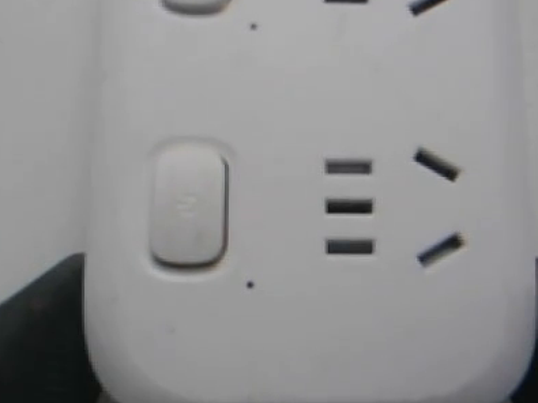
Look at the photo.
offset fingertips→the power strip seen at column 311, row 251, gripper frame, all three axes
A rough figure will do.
1mm to the left, then 27mm up, then 18mm back.

